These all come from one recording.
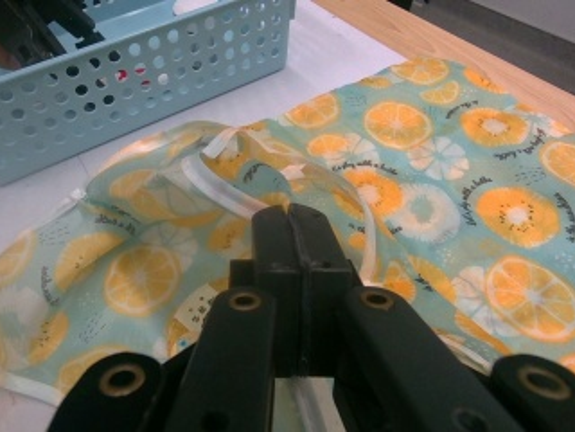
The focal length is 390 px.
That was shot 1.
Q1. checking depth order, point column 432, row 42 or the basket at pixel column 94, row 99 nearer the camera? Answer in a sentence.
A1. Out of point column 432, row 42 and the basket at pixel column 94, row 99, closest to the camera is the basket at pixel column 94, row 99.

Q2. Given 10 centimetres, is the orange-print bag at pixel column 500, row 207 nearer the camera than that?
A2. No.

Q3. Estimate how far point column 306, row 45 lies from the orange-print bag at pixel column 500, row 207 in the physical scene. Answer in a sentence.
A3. Measured in 3D, the distance from the orange-print bag at pixel column 500, row 207 to point column 306, row 45 is 23.8 centimetres.

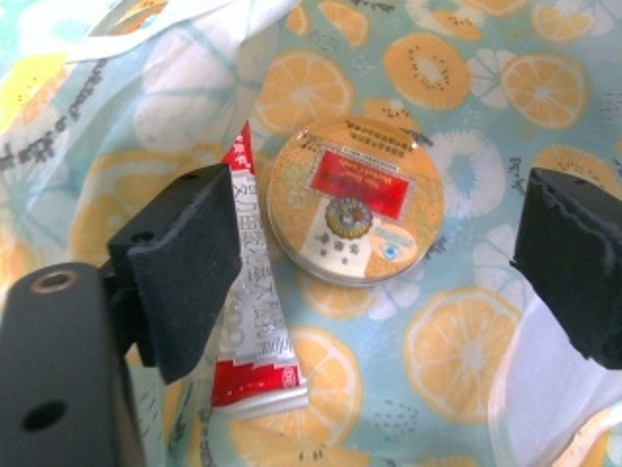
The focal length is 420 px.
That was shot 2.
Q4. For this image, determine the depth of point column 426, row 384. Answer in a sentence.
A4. In camera coordinates, point column 426, row 384 has a depth of 16.3 centimetres.

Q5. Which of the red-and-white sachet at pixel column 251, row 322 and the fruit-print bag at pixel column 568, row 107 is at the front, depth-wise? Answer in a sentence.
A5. Of the red-and-white sachet at pixel column 251, row 322 and the fruit-print bag at pixel column 568, row 107, the one in front from the camera's view is the red-and-white sachet.

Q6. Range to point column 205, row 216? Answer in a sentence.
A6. In camera coordinates, point column 205, row 216 has a depth of 9.3 centimetres.

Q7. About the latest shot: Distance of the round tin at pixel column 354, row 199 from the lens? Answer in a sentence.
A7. The round tin at pixel column 354, row 199 sits 16.5 centimetres from the camera.

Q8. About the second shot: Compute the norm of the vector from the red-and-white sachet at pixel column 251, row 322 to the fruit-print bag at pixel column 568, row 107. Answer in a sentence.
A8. From the red-and-white sachet at pixel column 251, row 322 to the fruit-print bag at pixel column 568, row 107 it is 19.9 centimetres.

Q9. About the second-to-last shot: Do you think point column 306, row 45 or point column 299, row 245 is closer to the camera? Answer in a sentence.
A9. In the depth comparison of point column 306, row 45 and point column 299, row 245, the closer one is point column 299, row 245.

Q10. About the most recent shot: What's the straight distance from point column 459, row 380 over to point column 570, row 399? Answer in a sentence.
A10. The 3D distance between point column 459, row 380 and point column 570, row 399 comes to 5.1 centimetres.

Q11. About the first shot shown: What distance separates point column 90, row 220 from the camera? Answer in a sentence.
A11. The distance between the lens and point column 90, row 220 is 21.7 centimetres.

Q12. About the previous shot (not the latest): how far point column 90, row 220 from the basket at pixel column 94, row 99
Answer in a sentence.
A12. The 3D distance between point column 90, row 220 and the basket at pixel column 94, row 99 comes to 10.5 centimetres.

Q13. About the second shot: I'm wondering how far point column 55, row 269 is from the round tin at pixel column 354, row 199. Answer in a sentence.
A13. The direct distance between the round tin at pixel column 354, row 199 and point column 55, row 269 works out to 10.8 centimetres.

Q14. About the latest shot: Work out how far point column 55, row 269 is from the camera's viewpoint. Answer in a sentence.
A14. By my estimate, point column 55, row 269 is 7.9 centimetres from the camera.

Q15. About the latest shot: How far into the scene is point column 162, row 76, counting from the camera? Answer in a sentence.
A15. From where the picture was taken, point column 162, row 76 is about 9.0 centimetres away.

